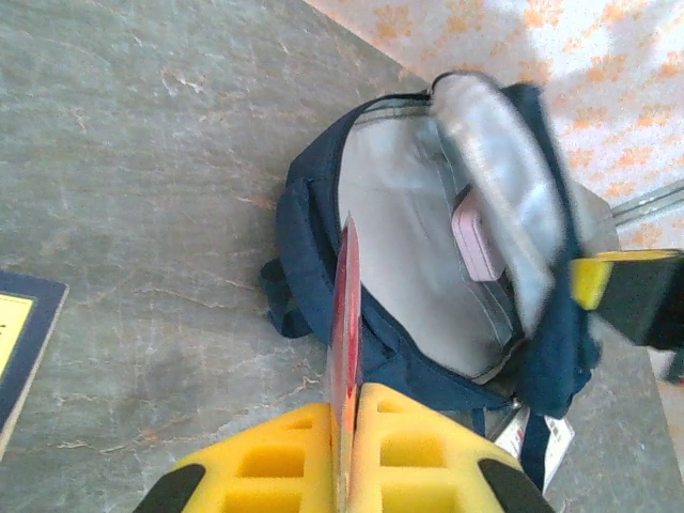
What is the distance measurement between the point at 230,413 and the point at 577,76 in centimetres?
64.4

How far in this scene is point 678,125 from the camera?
2.191 feet

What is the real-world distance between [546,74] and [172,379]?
63.3 centimetres

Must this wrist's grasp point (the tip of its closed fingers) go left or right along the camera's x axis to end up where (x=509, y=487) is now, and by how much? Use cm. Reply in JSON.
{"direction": "right", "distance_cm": 2.2}

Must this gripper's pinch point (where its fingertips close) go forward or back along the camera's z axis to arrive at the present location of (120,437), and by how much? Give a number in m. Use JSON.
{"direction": "forward", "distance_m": 0.171}

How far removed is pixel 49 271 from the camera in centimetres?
27.5

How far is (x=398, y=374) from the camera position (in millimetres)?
323

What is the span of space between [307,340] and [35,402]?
19.2 centimetres

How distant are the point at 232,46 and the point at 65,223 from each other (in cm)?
25.5

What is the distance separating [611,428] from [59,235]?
0.684m

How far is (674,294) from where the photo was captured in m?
0.246

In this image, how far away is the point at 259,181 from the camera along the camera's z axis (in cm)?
39.3

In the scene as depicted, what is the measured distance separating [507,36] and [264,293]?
0.483 m

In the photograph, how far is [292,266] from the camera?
31.5cm

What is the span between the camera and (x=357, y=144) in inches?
14.93

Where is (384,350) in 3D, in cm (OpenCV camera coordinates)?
(3.5, 6.9, 31.4)

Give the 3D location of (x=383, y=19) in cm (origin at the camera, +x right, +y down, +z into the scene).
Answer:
(6.1, -31.4, 55.2)

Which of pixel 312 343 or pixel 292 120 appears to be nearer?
pixel 312 343

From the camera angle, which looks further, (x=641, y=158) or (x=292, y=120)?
(x=641, y=158)

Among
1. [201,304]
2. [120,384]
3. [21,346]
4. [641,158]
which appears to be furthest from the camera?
[641,158]

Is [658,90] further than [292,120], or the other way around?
[658,90]

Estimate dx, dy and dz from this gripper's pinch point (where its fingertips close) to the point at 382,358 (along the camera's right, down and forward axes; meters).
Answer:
(0.033, 0.041, 0.222)

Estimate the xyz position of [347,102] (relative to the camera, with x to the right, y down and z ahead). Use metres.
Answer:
(0.013, -0.186, 0.503)

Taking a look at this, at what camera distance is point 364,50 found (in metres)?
0.562

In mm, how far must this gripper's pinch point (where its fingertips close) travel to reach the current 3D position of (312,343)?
274

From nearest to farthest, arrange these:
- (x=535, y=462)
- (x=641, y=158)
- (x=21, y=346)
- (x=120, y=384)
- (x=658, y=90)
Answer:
(x=21, y=346) < (x=120, y=384) < (x=535, y=462) < (x=658, y=90) < (x=641, y=158)

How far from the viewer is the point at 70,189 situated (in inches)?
11.76
